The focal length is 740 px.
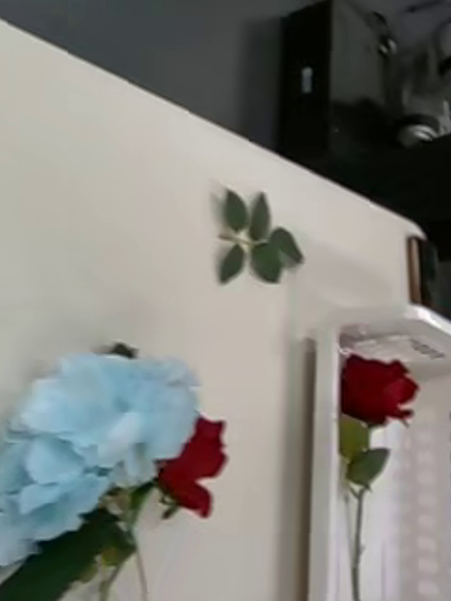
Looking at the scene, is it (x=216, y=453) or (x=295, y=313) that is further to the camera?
(x=295, y=313)

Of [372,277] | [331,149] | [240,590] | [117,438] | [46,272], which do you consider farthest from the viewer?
[331,149]

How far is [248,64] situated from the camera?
220.7 cm

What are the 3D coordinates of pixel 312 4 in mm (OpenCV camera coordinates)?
(283, -968, 2366)

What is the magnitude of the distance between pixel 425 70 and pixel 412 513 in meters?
1.684

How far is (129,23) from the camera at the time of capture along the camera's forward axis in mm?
1778

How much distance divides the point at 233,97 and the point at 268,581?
5.379ft

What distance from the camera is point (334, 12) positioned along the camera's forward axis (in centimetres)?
232.7

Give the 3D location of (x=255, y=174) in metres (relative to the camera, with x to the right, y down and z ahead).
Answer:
(0.031, -0.134, 0.778)

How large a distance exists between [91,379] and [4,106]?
0.679 feet

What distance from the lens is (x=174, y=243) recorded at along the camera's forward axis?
65.9cm

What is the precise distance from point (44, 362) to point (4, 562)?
0.445ft

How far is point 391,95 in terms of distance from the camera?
2613mm

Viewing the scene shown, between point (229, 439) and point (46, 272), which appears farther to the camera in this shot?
point (229, 439)

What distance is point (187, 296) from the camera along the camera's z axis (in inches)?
26.28

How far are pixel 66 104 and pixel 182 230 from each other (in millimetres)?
161

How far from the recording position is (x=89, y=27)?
166.5 centimetres

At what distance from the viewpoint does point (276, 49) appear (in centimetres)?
235.2

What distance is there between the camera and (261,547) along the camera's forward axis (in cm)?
72.5

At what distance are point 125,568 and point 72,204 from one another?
0.282 m

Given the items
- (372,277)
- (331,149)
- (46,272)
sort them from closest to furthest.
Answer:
1. (46,272)
2. (372,277)
3. (331,149)

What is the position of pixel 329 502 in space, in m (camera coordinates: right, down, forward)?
(0.099, 0.194, 0.750)

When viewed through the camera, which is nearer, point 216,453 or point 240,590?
point 216,453
